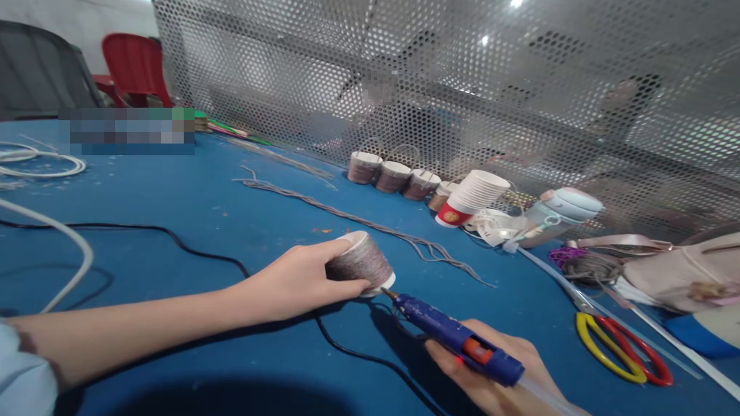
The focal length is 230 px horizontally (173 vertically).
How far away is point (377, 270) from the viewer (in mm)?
222

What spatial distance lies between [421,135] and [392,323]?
0.85 m

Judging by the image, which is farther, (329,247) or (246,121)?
(246,121)

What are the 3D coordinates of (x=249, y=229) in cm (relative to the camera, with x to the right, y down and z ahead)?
(-16.1, 3.9, 29.2)

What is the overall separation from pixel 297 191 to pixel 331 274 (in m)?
0.26

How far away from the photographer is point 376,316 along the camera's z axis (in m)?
0.23

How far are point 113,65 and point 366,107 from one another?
186.0cm

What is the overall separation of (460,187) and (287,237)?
0.32 m

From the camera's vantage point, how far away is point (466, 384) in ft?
0.49

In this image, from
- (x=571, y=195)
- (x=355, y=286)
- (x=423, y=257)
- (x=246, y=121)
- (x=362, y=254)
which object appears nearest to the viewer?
(x=355, y=286)

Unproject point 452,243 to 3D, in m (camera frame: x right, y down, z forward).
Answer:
(0.151, 0.089, 0.417)

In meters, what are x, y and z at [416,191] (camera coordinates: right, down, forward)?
(0.103, -0.047, 0.521)

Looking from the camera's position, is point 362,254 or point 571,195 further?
point 571,195

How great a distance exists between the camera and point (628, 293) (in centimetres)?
43.6

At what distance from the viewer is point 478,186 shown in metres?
0.40

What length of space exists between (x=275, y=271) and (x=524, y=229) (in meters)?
0.46

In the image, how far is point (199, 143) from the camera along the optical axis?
1.572 feet

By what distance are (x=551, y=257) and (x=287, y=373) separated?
55.6cm

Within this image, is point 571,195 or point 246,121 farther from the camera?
point 246,121

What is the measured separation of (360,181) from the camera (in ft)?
1.74

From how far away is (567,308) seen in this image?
34.6 centimetres

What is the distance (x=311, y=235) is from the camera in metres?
0.32

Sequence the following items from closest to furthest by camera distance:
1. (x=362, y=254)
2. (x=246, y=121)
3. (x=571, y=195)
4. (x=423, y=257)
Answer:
(x=362, y=254) < (x=423, y=257) < (x=571, y=195) < (x=246, y=121)
